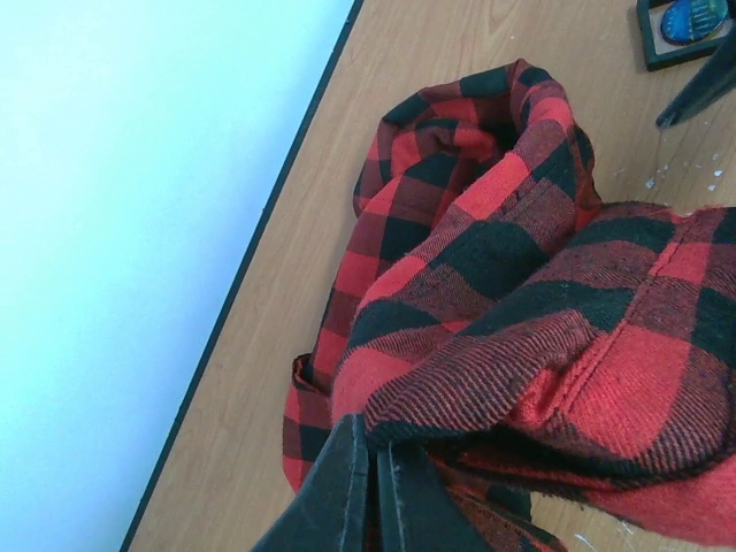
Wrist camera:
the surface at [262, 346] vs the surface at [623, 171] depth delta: 14.7 centimeters
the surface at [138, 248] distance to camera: 47.0 centimeters
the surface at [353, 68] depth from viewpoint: 54.9 centimeters
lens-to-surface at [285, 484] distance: 46.0 centimeters
